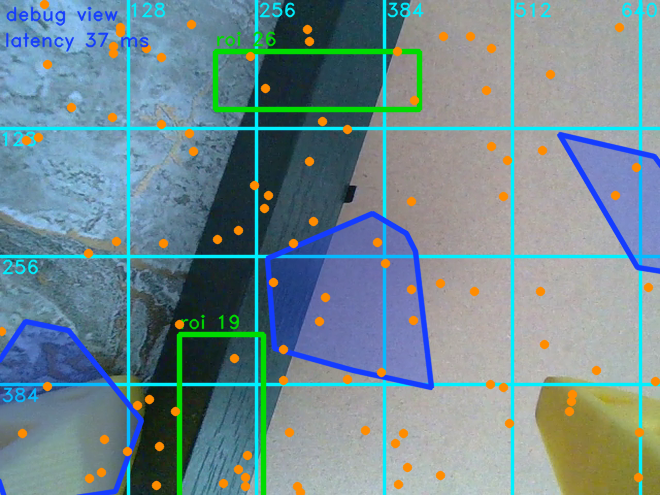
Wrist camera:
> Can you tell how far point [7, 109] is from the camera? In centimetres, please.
6.9 cm
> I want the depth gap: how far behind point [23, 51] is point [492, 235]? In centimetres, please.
11.9 cm
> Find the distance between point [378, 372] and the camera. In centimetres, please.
15.4 cm
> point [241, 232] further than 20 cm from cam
no
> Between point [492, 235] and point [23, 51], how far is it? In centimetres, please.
17.6 cm
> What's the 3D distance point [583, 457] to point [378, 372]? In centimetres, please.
8.3 cm
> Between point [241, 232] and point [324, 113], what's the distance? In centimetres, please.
3.1 cm
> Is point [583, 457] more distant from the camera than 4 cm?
yes
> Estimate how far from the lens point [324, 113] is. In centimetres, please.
8.6 cm
